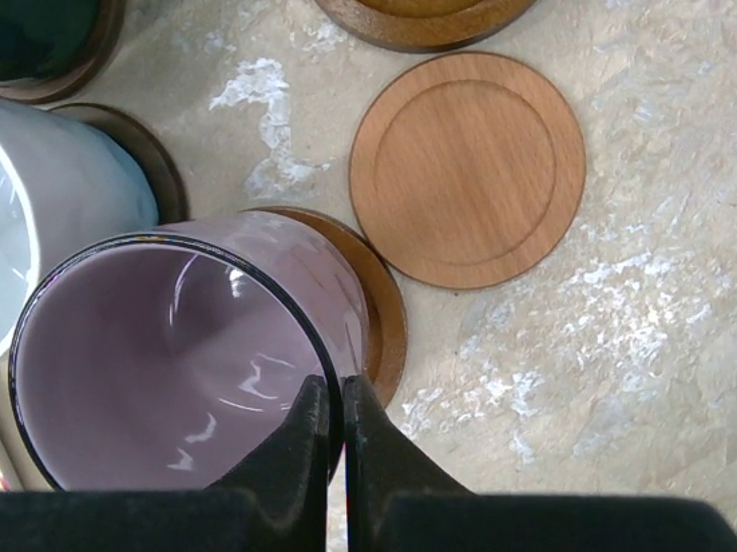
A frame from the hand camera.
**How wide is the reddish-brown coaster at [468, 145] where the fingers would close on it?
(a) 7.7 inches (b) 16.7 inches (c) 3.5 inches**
c

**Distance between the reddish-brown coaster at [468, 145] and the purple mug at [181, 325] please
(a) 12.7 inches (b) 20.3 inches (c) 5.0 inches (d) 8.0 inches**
c

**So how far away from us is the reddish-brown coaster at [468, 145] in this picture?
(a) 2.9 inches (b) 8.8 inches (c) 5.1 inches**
b

